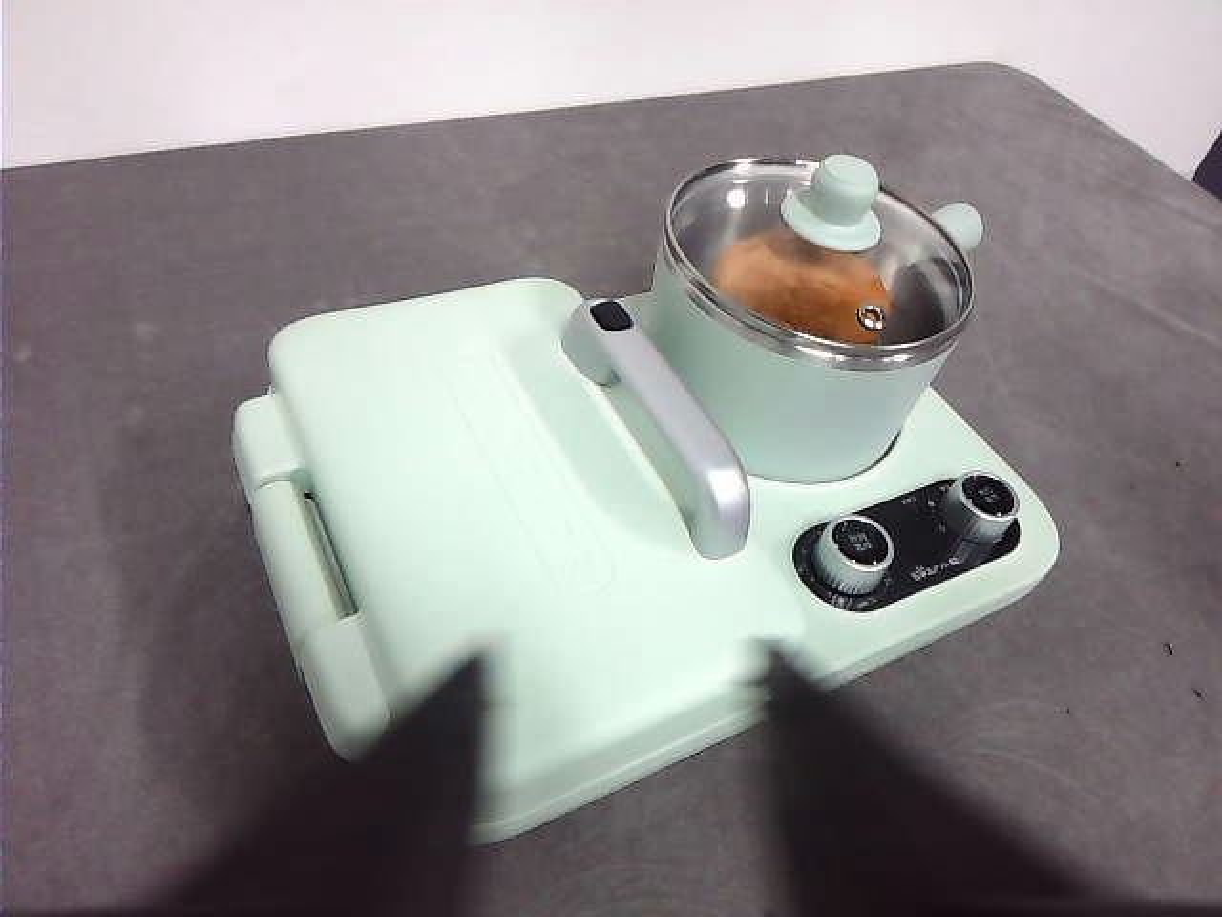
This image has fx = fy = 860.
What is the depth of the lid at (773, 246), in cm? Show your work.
Physical size ≈ 15.1 cm
Endpoints: (667, 225), (970, 285)
Size in the image = sqrt((970 - 667)^2 + (285 - 225)^2) = 309 px
Depth = focal length * physical size / size in the image = 860 * 15.1 / 309 = 42.0 cm
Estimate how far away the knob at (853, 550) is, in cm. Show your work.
Physical size ≈ 3.6 cm
Endpoints: (834, 590), (869, 520)
Size in the image = sqrt((869 - 834)^2 + (590 - 520)^2) = 78 px
Depth = focal length * physical size / size in the image = 860 * 3.6 / 78 = 39.7 cm
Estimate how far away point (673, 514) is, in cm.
37.6
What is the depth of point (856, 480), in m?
0.441
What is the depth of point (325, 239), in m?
0.604
